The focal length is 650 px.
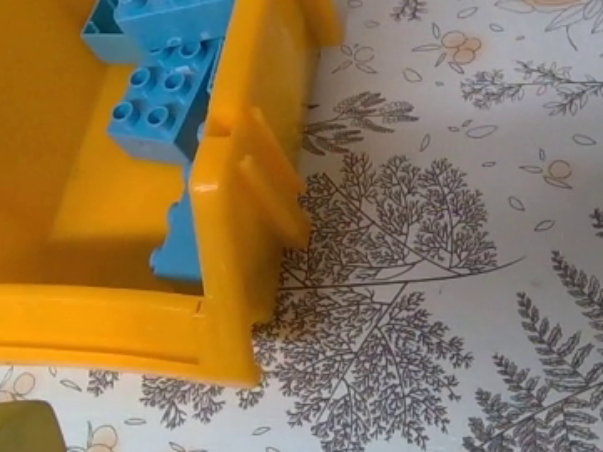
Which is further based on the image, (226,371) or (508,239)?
(508,239)

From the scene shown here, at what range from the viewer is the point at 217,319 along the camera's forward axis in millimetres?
181

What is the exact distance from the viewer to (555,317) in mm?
198

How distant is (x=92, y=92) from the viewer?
0.952 feet

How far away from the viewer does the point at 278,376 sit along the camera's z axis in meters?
0.22

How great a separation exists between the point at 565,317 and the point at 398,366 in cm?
5.5

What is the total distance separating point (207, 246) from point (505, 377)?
3.86 inches

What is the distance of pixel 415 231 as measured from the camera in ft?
0.74

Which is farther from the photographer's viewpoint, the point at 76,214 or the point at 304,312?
the point at 76,214

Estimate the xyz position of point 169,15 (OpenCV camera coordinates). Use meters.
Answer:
(-0.048, -0.078, 0.243)

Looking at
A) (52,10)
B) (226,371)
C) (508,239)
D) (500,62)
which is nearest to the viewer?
(226,371)

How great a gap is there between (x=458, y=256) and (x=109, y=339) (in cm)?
11.2

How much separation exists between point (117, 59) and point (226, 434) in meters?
0.16

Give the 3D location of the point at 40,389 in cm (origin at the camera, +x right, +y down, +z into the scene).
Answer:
(-9.2, 5.8, 24.9)

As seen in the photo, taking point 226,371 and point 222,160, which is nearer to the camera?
point 222,160

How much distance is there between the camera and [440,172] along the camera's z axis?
0.23 meters

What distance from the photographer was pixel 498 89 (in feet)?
0.78

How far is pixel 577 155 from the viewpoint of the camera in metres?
0.22

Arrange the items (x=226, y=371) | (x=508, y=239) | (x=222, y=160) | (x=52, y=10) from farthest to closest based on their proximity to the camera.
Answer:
(x=52, y=10)
(x=508, y=239)
(x=226, y=371)
(x=222, y=160)

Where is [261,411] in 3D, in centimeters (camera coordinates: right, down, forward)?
(-1.2, 6.0, 21.8)

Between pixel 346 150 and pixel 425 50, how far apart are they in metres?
0.05

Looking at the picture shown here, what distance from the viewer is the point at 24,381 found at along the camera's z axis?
253mm
